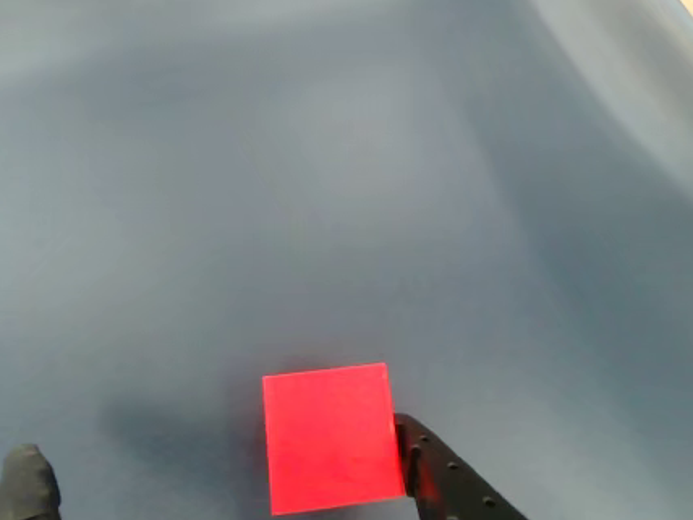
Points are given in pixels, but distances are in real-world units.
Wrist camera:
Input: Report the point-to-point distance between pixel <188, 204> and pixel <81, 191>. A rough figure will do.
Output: approx 35 millimeters
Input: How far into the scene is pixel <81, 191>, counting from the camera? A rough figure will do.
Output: I'd estimate 185 millimeters.
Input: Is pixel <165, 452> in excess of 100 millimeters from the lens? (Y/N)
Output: Y.
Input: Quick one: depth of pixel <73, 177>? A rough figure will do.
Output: Depth: 186 millimeters.
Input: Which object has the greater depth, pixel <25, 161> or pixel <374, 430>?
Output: My answer is pixel <25, 161>.
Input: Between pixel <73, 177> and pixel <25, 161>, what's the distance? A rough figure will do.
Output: Somewhere around 18 millimeters.
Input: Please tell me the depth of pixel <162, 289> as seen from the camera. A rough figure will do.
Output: Around 175 millimeters.
